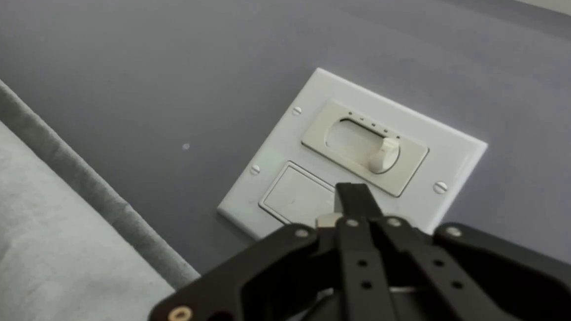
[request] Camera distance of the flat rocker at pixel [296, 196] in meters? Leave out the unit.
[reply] 0.207
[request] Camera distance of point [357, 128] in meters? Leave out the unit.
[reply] 0.211
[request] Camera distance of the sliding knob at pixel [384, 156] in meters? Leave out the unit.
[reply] 0.194
